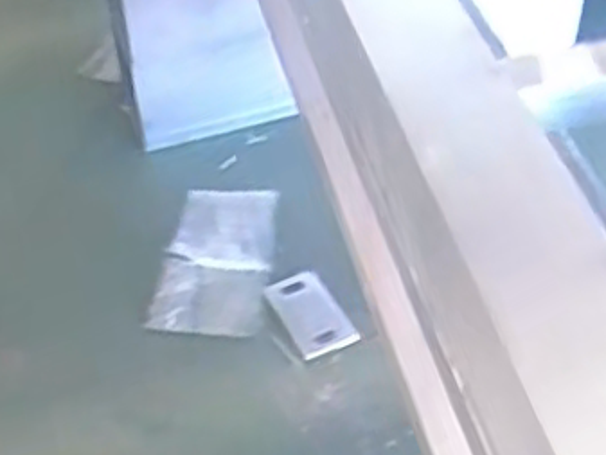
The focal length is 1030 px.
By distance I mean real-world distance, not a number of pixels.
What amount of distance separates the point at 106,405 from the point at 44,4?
1.969 ft

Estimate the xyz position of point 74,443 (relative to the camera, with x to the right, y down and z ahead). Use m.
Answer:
(-0.192, 0.182, 0.871)

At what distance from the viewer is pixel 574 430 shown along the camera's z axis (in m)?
0.308

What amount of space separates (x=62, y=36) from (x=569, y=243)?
0.908m

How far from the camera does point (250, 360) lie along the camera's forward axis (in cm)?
91.6

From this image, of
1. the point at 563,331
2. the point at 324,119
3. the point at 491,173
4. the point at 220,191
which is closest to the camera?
the point at 563,331

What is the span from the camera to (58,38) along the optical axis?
116.2cm

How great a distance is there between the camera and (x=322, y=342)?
3.033 ft

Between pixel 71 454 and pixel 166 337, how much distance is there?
0.434 feet

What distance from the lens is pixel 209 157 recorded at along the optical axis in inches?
42.55

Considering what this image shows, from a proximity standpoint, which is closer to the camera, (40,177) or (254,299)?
(254,299)

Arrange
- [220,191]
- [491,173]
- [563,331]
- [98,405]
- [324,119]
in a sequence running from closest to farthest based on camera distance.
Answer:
[563,331]
[491,173]
[324,119]
[98,405]
[220,191]

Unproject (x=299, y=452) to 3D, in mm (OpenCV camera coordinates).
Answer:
(-4, 182, 864)

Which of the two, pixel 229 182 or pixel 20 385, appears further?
pixel 229 182

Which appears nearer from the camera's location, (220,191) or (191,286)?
(191,286)

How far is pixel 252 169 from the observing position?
1.078 meters

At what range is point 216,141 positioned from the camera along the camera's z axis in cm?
108.9

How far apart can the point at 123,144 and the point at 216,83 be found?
124 millimetres

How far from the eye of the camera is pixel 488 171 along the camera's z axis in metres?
0.403

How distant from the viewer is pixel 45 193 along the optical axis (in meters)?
1.051

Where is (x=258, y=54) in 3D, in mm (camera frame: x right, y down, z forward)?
(-45, -175, 1040)

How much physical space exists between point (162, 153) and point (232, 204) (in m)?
0.102

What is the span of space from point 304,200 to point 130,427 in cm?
28.2
